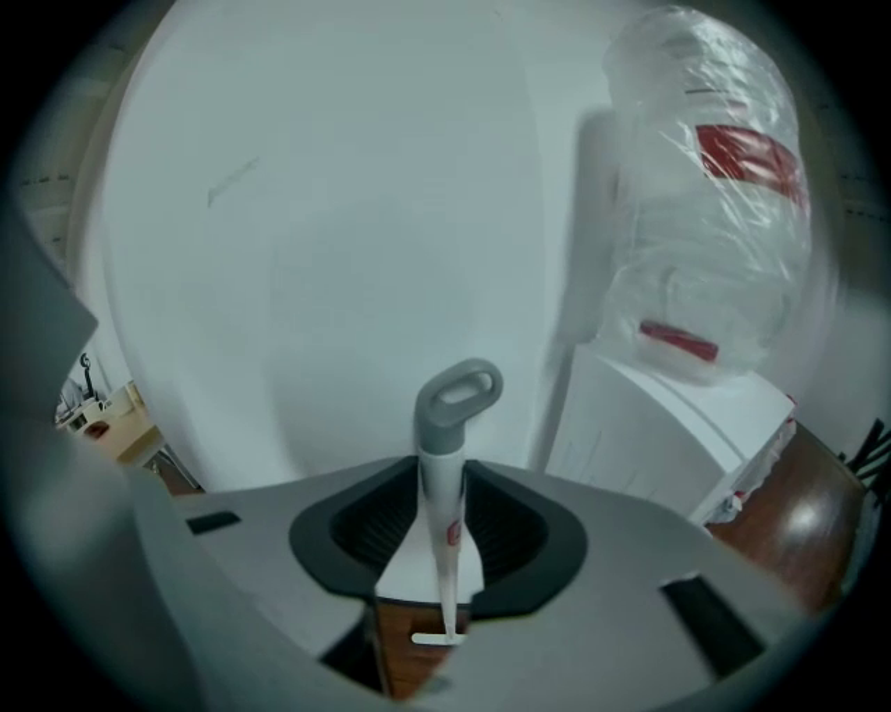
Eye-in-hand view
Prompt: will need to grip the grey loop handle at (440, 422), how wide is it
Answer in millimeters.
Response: 24 mm

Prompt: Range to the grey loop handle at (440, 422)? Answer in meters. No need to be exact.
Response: 0.08 m

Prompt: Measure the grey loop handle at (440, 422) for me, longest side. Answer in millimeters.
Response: 47 mm

